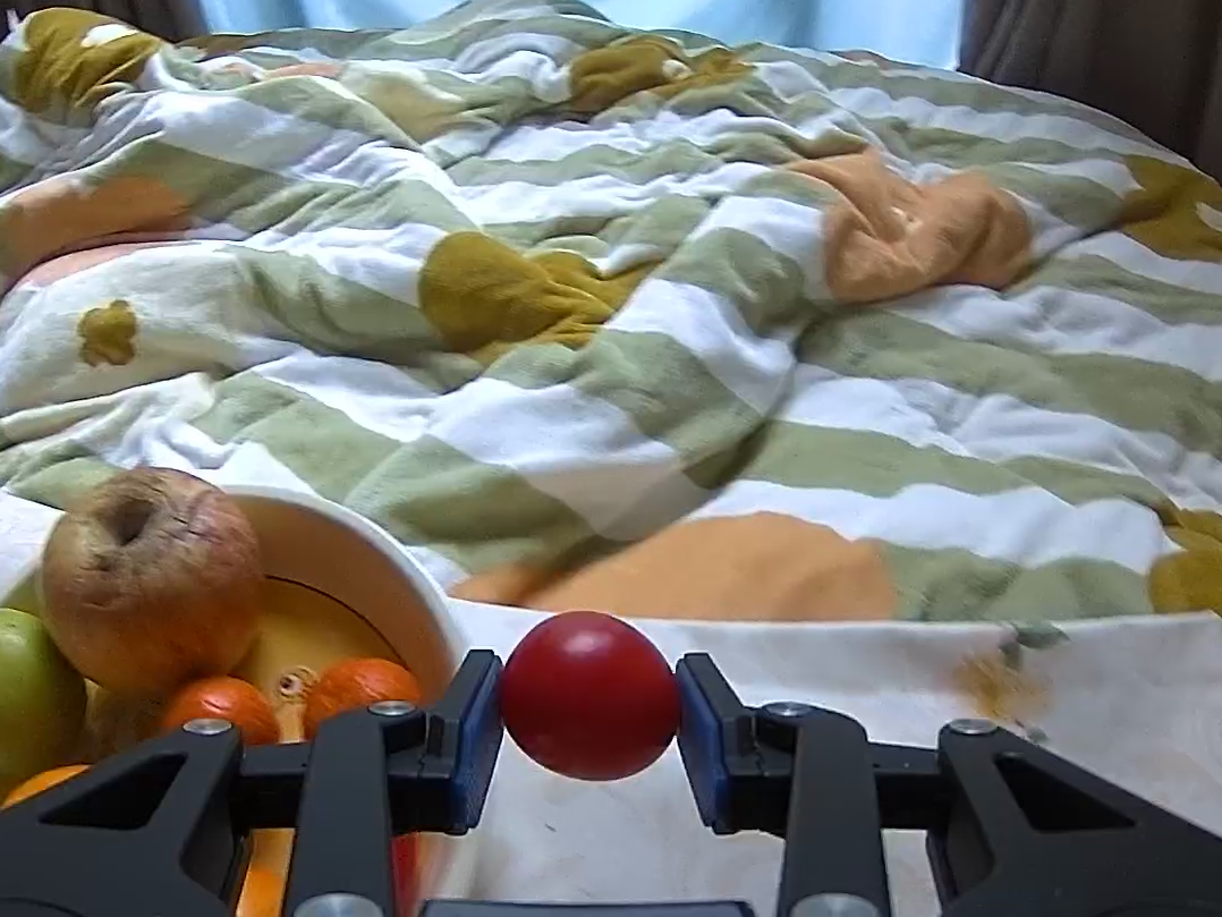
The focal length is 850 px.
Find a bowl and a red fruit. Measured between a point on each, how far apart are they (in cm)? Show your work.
Bowl: at (341, 589), depth ≈ 25.9 cm
Red fruit: at (586, 687), depth ≈ 12.7 cm
Gap across the image ≈ 7.7 cm
Depth gap = 25.9 − 12.7 = 13.2 cm
Distance = √(gap across the image² + depth gap²) = √(7.7² + 13.2²) = 15.3 cm
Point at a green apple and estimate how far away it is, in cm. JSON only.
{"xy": [14, 697], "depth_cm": 20.0}
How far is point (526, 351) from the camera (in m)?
0.551
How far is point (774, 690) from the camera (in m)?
0.252
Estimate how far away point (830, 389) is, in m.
0.596
